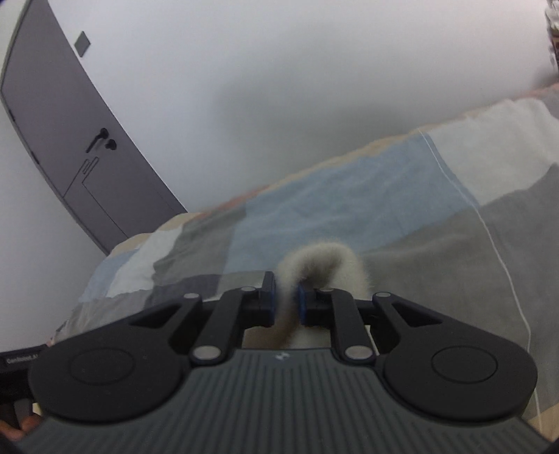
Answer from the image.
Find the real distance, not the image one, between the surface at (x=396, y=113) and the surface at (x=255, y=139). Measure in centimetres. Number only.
46.2
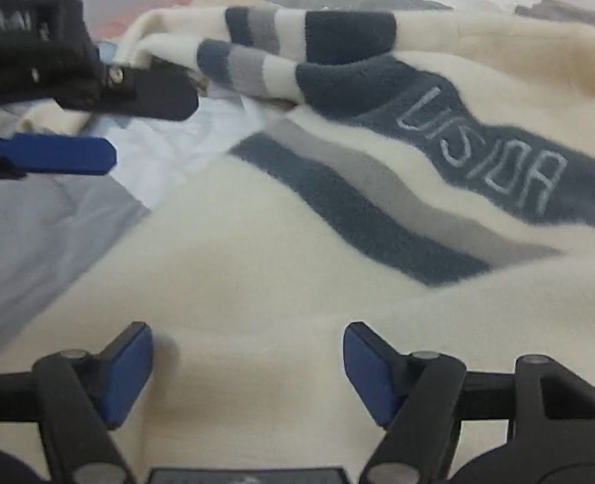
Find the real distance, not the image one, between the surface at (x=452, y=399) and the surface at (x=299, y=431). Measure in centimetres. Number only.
12.8
